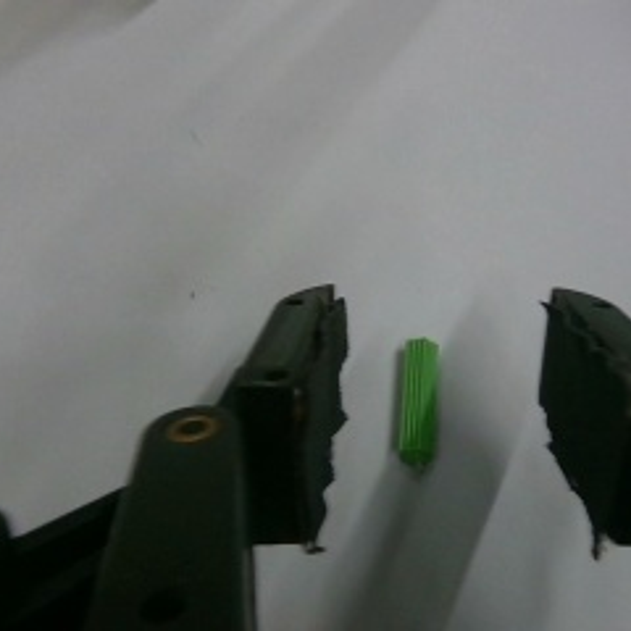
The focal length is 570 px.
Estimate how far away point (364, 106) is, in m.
0.155
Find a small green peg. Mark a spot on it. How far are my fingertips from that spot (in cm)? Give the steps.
Where the fingertips would meet: pixel (437, 354), depth: about 11.4 cm
Small green peg: pixel (419, 400), depth: about 11.5 cm
Forward = object depth - fingertip depth = 11.5 - 11.4 = 0.1 cm
Right of the fingertips: about -0.4 cm
Down from the fingertips: about 1.0 cm
Straight-line distance = sqrt(forward^2 + right^2 + down^2) = sqrt(0.1^2 + (-0.4)^2 + 1.0^2) = 1.1 cm
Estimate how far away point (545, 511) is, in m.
0.115
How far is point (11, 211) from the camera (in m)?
0.124
